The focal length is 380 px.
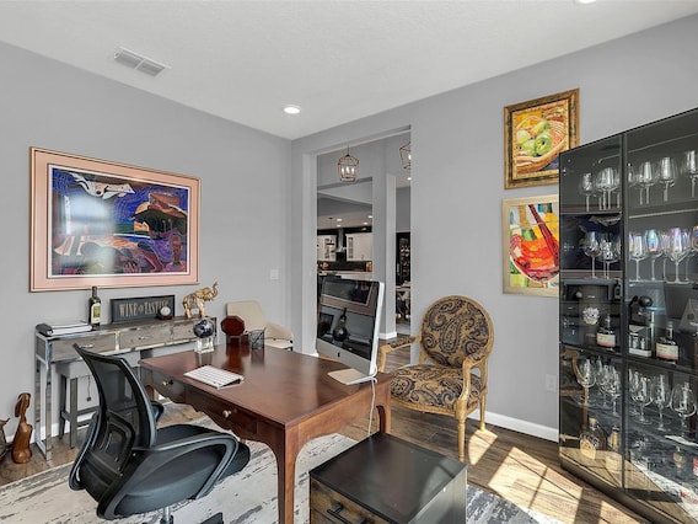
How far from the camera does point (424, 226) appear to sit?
357 centimetres

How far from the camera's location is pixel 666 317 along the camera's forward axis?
6.67ft

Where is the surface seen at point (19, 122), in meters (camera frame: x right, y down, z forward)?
(-2.44, -1.03, 2.87)

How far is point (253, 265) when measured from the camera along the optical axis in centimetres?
448

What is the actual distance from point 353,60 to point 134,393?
2.66 meters

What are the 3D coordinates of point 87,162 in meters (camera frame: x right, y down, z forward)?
(-2.16, -0.82, 3.20)

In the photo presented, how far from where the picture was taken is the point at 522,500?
83.3 inches

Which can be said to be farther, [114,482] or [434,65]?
[434,65]

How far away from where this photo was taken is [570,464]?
2376 mm

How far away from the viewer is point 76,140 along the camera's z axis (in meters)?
3.16

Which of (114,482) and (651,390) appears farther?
(651,390)

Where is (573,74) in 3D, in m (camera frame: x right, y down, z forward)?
(1.67, -1.40, 2.77)

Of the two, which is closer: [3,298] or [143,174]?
[3,298]

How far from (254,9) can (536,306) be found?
9.34 feet

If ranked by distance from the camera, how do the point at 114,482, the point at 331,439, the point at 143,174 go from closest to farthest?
the point at 114,482 < the point at 331,439 < the point at 143,174

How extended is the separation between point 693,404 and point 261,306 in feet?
12.7

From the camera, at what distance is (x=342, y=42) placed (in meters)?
2.67

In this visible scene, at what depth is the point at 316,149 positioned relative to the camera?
184 inches

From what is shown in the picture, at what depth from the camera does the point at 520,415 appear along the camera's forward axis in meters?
3.01

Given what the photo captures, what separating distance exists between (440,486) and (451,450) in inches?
55.2

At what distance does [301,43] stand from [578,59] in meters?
2.03

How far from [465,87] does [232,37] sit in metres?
1.95

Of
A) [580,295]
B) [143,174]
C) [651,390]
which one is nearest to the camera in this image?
[651,390]
